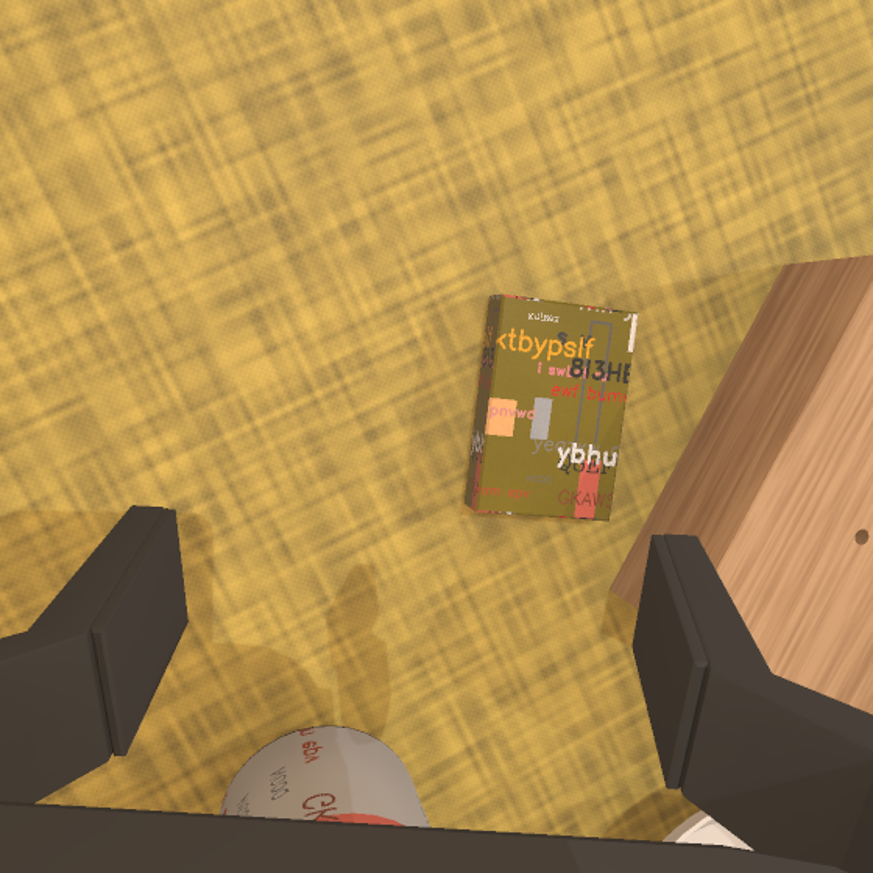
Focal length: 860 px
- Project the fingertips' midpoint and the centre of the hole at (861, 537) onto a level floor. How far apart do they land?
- 16.7 cm
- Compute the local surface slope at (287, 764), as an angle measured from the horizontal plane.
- 90°
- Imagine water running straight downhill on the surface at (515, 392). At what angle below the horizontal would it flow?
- 0°
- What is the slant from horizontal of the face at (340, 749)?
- 90°
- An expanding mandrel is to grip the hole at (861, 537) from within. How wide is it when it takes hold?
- 0.5 cm
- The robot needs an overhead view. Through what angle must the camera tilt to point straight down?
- 15°
